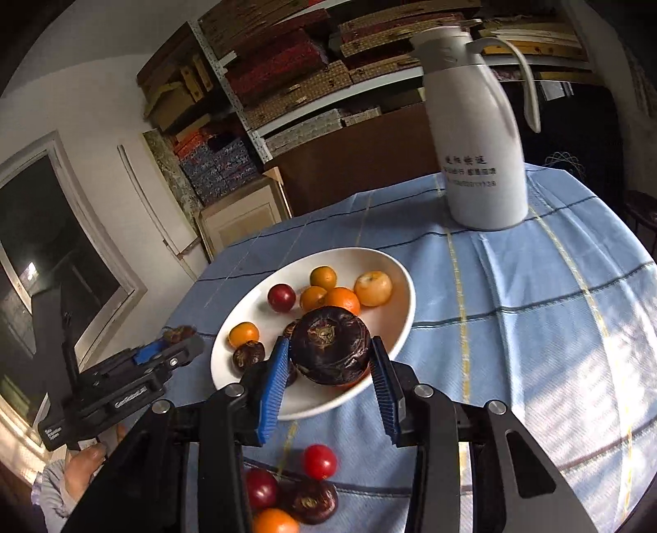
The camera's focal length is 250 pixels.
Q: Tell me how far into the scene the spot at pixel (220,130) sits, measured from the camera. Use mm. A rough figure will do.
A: 1314
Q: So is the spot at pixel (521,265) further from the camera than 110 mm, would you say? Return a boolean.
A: True
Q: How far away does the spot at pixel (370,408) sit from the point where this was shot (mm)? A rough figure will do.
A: 200
